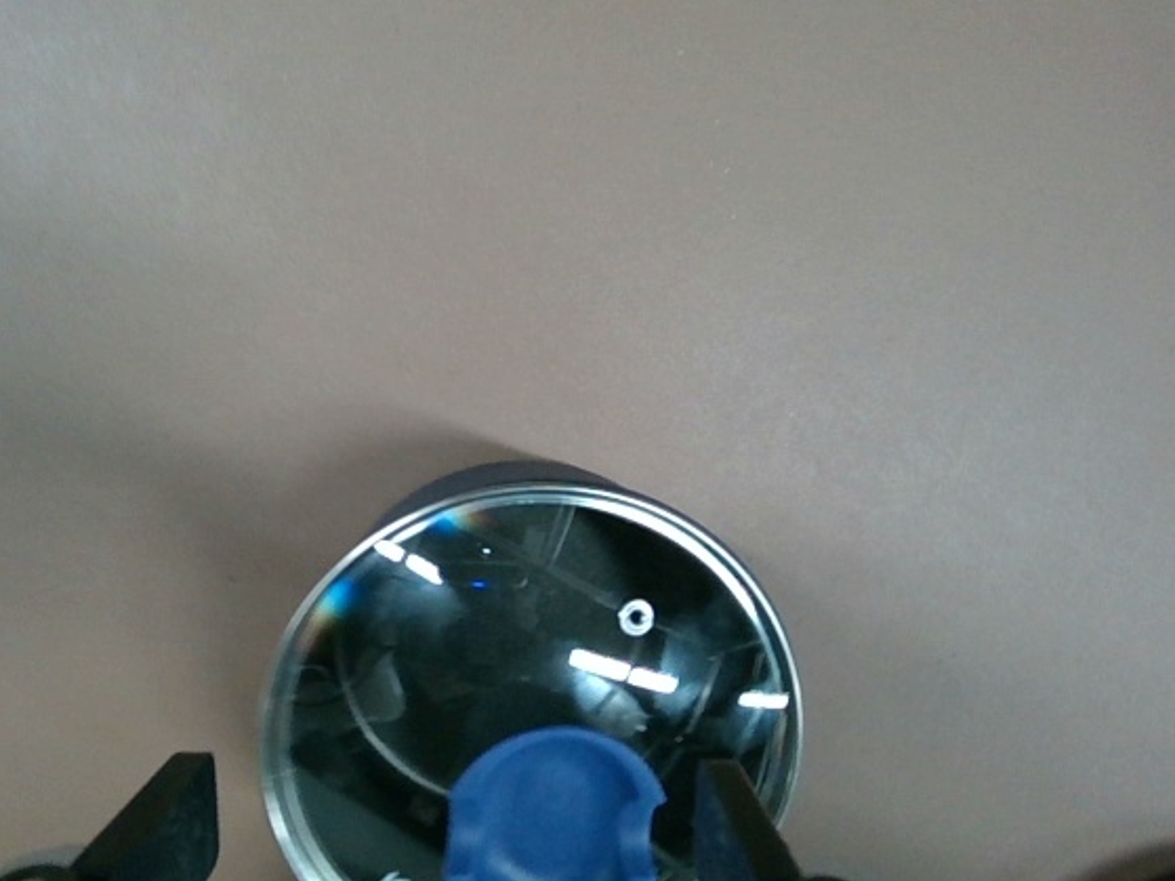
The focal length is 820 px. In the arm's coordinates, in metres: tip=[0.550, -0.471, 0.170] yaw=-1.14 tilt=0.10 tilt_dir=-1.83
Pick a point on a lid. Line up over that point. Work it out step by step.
Lid: at (513, 606)
Going straight down, the gripper lands at: (451, 623)
Offset right in the picture ≈ 0.023 m
Offset up in the picture ≈ 0.004 m
Picture right, in the arm's axes = (cos(yaw), sin(yaw)) = (cos(-1.14), sin(-1.14)) = (0.418, -0.909)
Picture up, in the arm's axes = (-sin(yaw), cos(yaw)) = (0.909, 0.418)
Move = offset right × picture right + offset up × picture up = 0.023 × (0.418, -0.909) + 0.004 × (0.909, 0.418) = (0.013, -0.019) m
Goal = tip + move = (0.550, -0.471) + (0.013, -0.019) = (0.563, -0.490) m
Length of the move = √(0.013² + (-0.019)²) = 0.023 m
Already lined up (within 0.02 m)? 0.023 ≥ 0.02, so no
